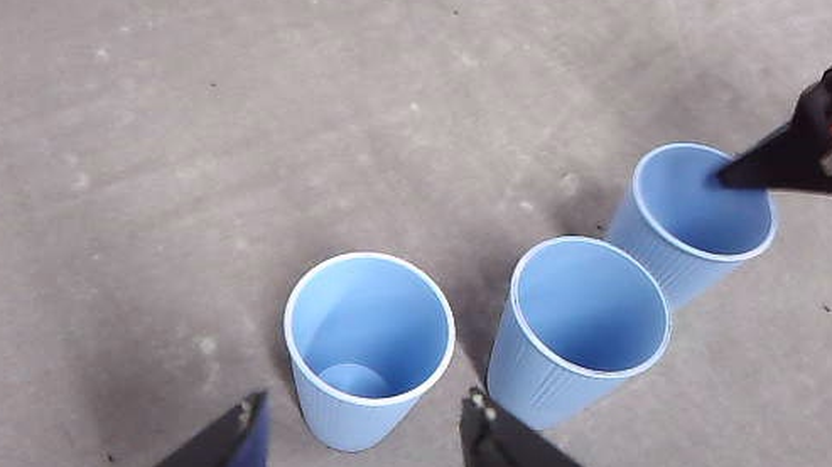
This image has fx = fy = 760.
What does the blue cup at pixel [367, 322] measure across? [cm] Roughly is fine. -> Close to 8 centimeters.
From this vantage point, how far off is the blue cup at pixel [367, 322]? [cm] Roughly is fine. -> Roughly 44 centimeters from the viewpoint.
